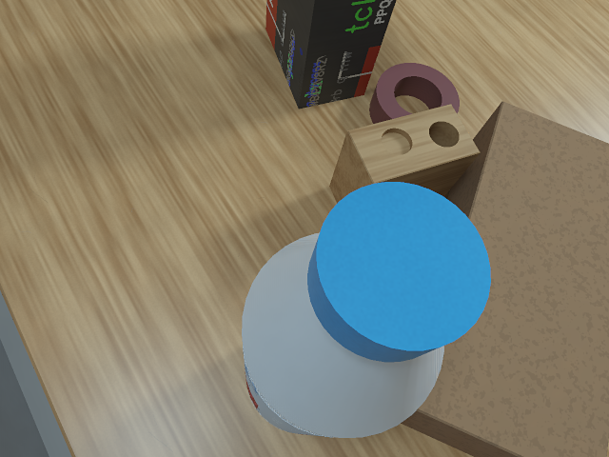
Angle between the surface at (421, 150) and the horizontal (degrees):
0
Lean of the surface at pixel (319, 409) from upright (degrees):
24
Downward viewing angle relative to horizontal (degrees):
65
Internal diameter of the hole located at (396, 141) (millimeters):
16
